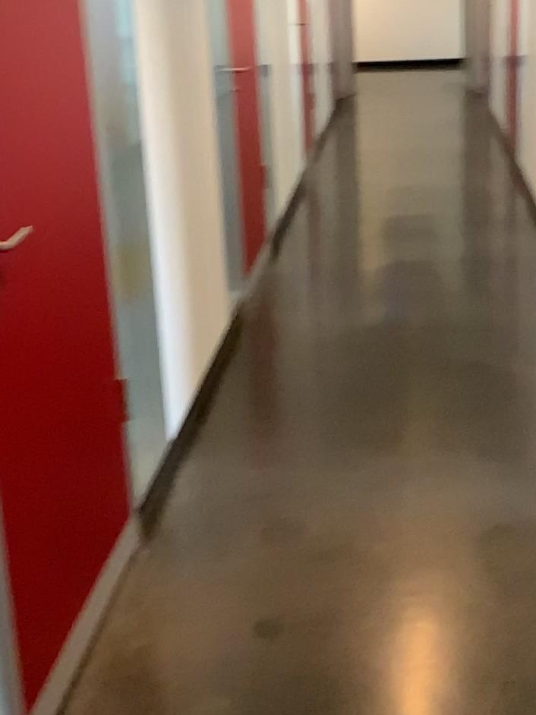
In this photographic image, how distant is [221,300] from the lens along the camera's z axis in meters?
4.76

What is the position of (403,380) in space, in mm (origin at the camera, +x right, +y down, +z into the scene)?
(510, 86, 4557)

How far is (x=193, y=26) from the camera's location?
165 inches

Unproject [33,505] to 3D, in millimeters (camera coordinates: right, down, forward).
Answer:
(-474, 299, 2512)

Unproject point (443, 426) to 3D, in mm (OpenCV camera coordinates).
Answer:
(597, 233, 4119)

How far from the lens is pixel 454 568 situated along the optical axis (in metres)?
3.19

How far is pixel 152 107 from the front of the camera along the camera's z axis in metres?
3.55

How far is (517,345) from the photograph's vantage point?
4.82 m

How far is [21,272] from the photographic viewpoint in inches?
95.7

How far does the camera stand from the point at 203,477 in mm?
3843

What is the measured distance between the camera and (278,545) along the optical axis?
3376mm

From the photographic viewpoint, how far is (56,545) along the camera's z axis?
265cm
